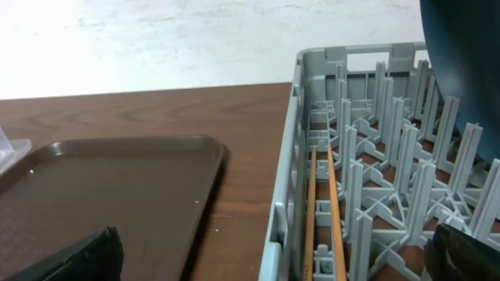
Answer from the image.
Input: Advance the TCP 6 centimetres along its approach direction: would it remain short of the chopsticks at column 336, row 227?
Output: yes
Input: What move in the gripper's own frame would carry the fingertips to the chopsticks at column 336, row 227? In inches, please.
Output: 2.3 inches right, 4.5 inches down, 5.8 inches forward
